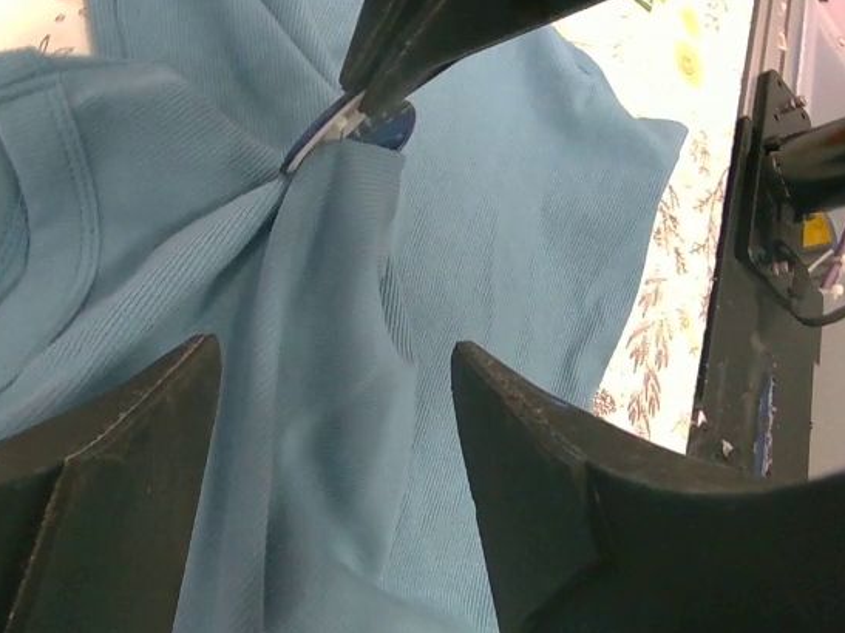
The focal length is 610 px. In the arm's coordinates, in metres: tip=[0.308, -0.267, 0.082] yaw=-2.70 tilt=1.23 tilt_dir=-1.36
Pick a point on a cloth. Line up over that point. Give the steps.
Cloth: pixel (127, 221)
Where the gripper would land: (268, 365)
Offset right in the image ≈ -0.042 m
Offset up in the image ≈ 0.040 m
Image right, in the arm's axes = (cos(yaw), sin(yaw)) = (cos(-2.70), sin(-2.70)) = (-0.904, -0.427)
Image up, in the arm's axes = (-sin(yaw), cos(yaw)) = (0.427, -0.904)
Move = offset right × image right + offset up × image up = -0.042 × (-0.904, -0.427) + 0.040 × (0.427, -0.904) = (0.055, -0.018) m
Target = tip + move = (0.308, -0.267) + (0.055, -0.018) = (0.363, -0.285) m
Length of the move = √(0.055² + (-0.018)²) = 0.058 m
Already lined up (within 0.02 m)? 0.058 ≥ 0.02, so no
